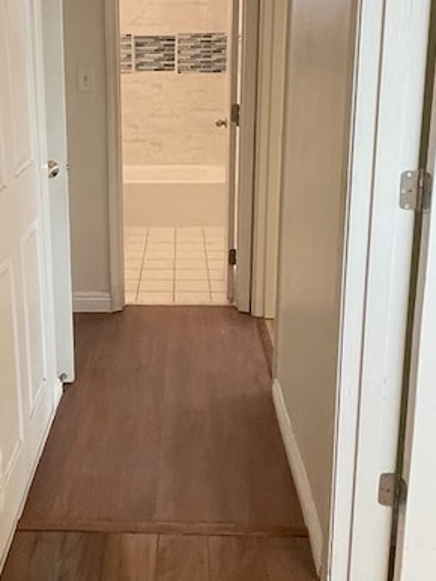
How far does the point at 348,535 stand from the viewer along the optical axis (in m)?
1.88

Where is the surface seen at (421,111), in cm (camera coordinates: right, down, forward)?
(44, -40, 152)

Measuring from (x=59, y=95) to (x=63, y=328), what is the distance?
37.1 inches

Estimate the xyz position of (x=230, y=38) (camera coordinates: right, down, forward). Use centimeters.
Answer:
(7, -130, 343)

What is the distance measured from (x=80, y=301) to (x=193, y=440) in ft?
4.38

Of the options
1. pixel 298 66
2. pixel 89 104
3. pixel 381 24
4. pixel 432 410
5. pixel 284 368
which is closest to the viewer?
pixel 381 24

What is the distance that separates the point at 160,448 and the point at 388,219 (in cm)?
132

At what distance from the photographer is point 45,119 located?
2.45 metres

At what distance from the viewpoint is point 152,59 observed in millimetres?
5638

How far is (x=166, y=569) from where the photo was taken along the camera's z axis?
1.99m

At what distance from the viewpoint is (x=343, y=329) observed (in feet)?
5.54

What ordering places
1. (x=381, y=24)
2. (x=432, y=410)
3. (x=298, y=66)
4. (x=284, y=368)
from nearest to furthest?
(x=381, y=24), (x=432, y=410), (x=298, y=66), (x=284, y=368)

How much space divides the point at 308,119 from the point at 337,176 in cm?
42

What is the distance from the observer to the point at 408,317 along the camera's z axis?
1685 mm

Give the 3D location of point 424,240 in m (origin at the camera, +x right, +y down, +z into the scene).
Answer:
(0.46, -0.12, 1.58)

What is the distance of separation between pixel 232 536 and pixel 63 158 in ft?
4.92

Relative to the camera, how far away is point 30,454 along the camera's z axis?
228 centimetres

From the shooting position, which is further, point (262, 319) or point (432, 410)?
point (262, 319)

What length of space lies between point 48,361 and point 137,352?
71 centimetres

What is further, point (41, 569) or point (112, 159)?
point (112, 159)

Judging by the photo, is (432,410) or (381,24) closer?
(381,24)

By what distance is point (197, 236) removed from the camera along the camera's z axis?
503cm

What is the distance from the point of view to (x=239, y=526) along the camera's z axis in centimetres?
216
